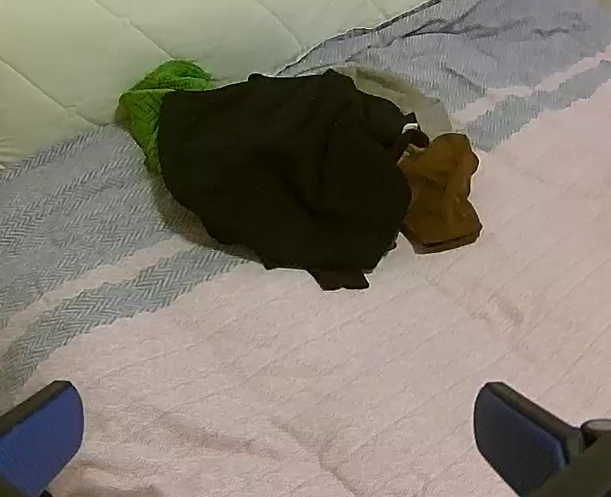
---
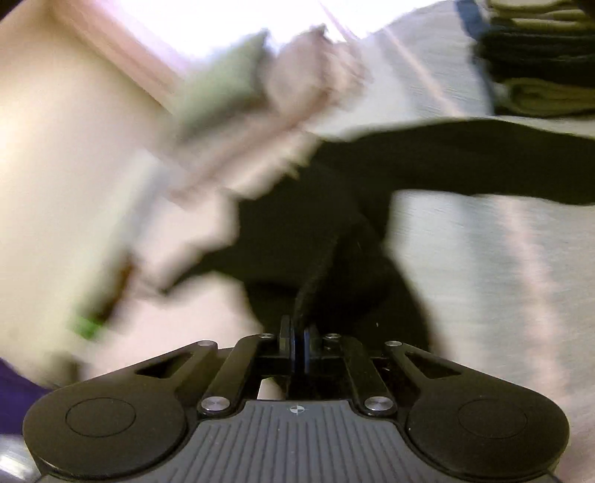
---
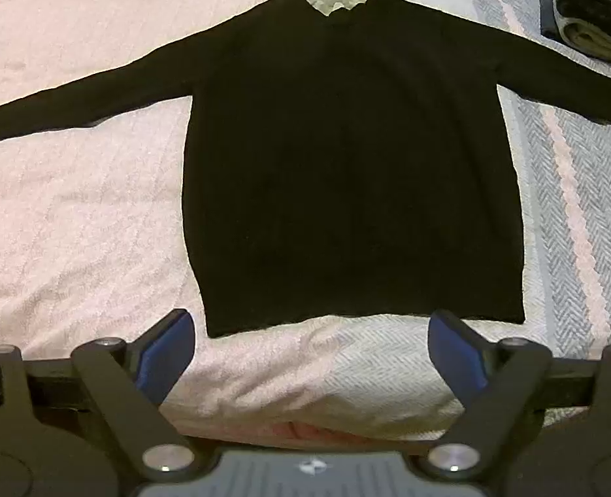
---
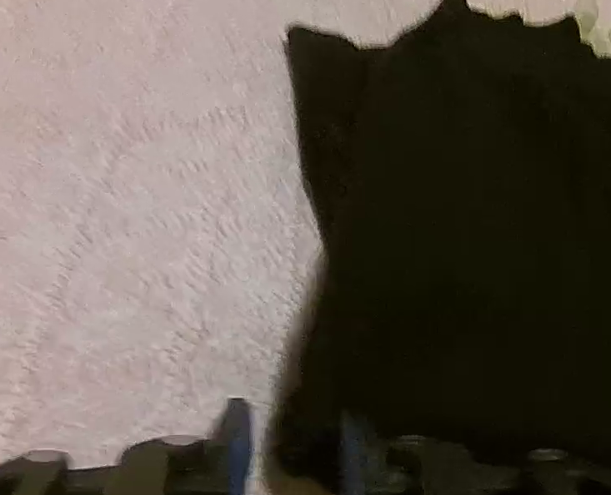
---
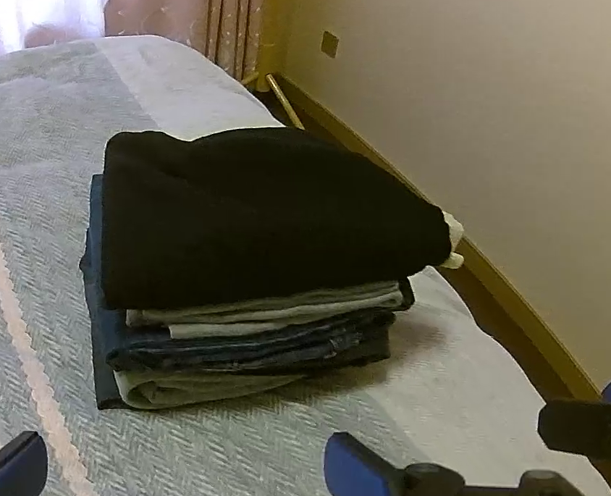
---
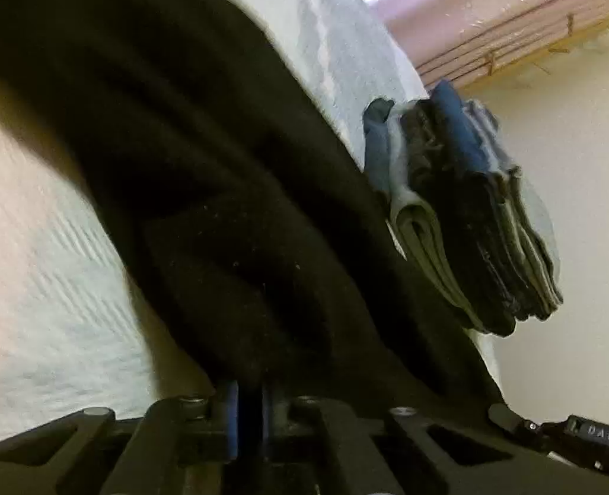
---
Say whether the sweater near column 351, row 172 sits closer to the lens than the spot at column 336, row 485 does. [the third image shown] No.
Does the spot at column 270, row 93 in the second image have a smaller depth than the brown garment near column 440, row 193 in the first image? Yes.
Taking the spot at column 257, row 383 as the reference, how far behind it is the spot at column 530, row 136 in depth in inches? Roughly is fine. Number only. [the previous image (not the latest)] 35
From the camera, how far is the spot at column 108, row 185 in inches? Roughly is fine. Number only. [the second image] 59
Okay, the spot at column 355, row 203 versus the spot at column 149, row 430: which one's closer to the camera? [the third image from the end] spot at column 149, row 430
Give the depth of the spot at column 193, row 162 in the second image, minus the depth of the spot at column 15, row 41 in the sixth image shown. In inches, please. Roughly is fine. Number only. 26
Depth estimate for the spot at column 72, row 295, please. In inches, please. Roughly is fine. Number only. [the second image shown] 41
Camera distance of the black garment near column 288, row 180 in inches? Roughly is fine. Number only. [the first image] 32
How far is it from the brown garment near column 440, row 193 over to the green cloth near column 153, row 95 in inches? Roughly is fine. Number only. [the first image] 18
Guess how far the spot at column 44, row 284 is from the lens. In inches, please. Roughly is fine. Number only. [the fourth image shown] 7
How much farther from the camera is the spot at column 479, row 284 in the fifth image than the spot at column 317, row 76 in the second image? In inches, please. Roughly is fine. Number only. 43
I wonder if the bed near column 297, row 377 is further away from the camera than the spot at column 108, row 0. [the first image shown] No.
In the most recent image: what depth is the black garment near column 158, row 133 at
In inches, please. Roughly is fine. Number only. 8
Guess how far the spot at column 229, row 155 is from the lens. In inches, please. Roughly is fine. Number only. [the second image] 29
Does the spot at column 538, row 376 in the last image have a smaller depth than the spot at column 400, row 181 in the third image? No.
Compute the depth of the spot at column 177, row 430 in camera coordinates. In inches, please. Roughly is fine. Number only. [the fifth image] 19
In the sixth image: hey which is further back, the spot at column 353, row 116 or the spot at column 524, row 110 spot at column 524, row 110
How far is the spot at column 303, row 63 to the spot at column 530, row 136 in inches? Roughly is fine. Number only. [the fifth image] 44
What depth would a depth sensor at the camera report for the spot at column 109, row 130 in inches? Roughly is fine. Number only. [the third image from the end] 9
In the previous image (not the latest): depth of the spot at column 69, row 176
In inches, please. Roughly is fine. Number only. 29
